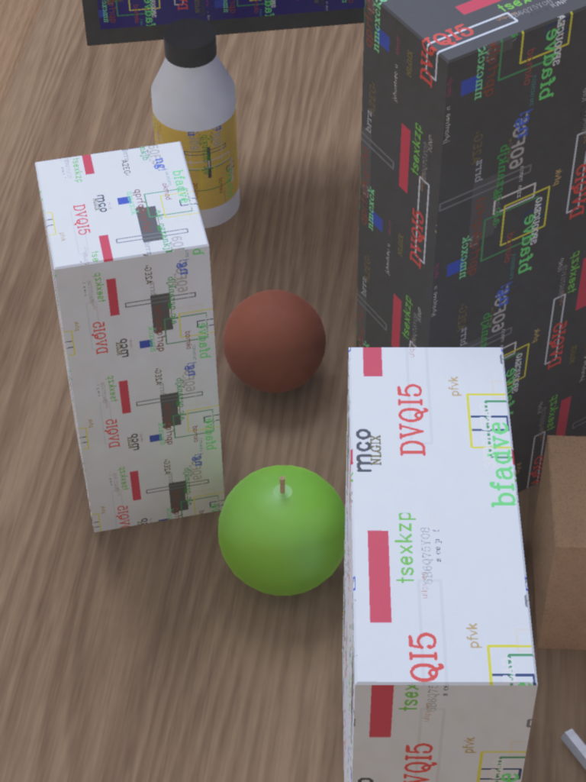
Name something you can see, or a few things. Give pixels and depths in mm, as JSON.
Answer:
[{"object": "box", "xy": [136, 331], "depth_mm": 787}]

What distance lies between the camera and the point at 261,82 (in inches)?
45.14

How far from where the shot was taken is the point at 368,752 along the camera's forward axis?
1.979 feet

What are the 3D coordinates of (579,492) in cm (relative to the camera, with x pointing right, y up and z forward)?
(13.4, -4.7, 79.6)

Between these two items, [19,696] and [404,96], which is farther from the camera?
[19,696]

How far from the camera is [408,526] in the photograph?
61.7cm

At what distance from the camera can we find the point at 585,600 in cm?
80.4

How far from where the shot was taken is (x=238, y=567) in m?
0.832

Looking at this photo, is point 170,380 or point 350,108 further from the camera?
point 350,108

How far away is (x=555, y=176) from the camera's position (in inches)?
29.14

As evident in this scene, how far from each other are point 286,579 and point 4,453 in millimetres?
191

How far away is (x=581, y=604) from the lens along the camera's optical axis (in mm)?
806

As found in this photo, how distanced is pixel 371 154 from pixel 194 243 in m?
0.088

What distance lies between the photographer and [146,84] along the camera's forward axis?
1.146 m

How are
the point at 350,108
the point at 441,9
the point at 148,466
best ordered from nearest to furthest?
the point at 441,9
the point at 148,466
the point at 350,108

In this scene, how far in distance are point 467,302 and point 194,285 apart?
123 mm

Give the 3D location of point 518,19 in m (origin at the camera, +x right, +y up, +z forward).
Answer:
(0.089, 0.147, 0.674)

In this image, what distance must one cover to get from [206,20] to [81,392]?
1.043ft
